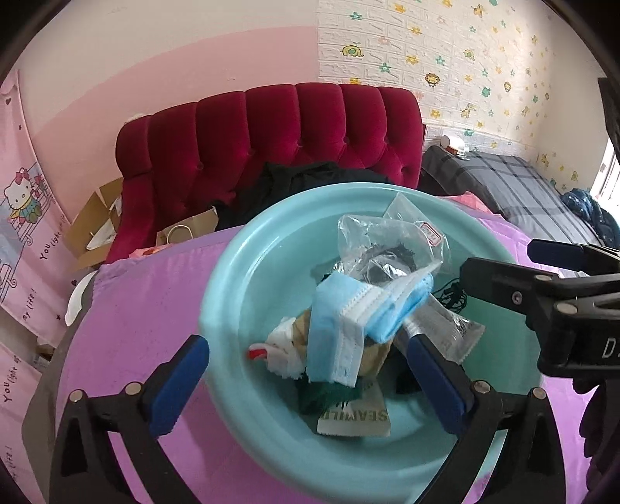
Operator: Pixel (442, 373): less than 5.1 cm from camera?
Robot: No.
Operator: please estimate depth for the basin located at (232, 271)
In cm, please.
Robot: 16.9 cm.
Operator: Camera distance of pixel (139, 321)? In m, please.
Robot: 0.226 m.
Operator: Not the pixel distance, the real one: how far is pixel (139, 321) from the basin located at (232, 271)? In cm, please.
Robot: 16.4 cm.
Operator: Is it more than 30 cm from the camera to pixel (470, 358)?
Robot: No.
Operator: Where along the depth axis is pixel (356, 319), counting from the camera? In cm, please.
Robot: 11.8 cm.
